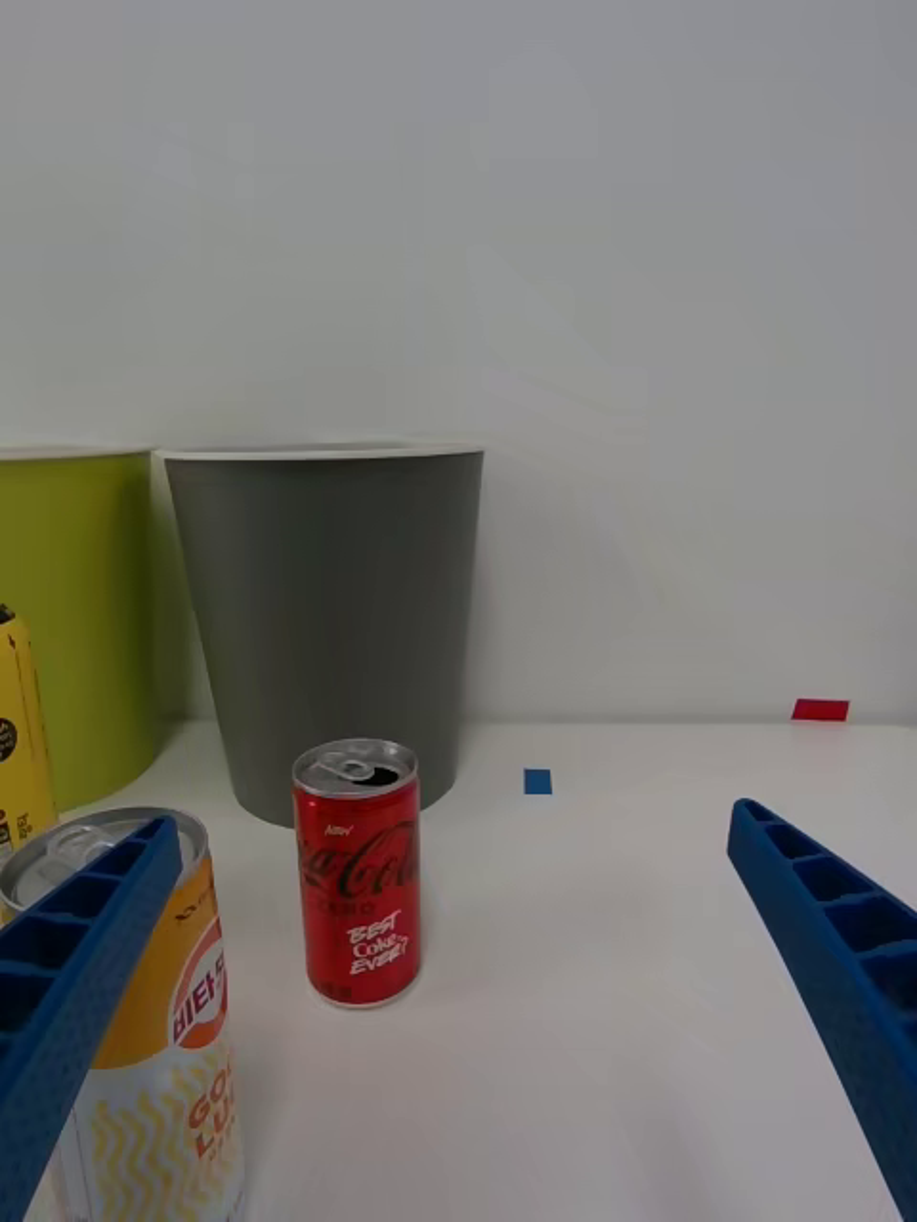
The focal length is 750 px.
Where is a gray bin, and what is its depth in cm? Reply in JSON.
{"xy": [310, 596], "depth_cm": 41.5}
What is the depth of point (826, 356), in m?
0.55
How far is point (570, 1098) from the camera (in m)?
0.28
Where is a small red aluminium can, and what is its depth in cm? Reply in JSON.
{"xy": [358, 825], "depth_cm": 29.9}
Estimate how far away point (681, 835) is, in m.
0.46
